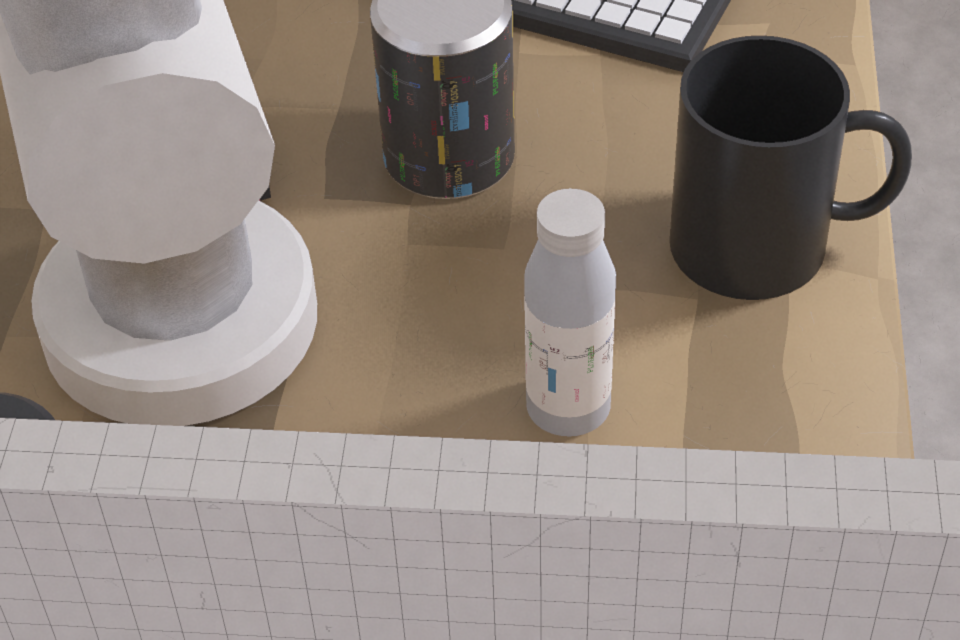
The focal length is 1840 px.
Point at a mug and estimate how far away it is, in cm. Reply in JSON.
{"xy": [760, 190], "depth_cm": 89.9}
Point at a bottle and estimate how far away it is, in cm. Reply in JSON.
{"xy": [569, 316], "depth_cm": 83.6}
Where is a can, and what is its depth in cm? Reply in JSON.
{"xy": [445, 93], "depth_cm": 95.2}
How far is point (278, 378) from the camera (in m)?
0.92
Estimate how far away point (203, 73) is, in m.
0.77
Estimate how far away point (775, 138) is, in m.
0.98
